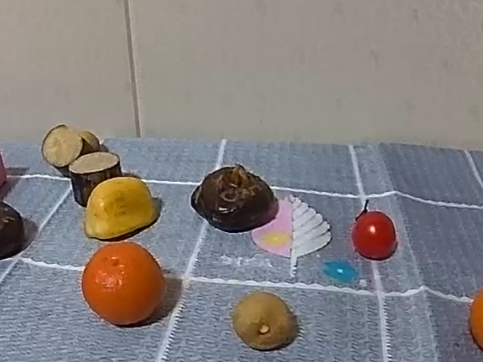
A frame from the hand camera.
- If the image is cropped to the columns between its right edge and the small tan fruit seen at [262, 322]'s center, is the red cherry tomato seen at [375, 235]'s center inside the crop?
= yes
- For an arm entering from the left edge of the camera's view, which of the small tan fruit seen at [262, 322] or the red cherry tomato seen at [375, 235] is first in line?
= the small tan fruit
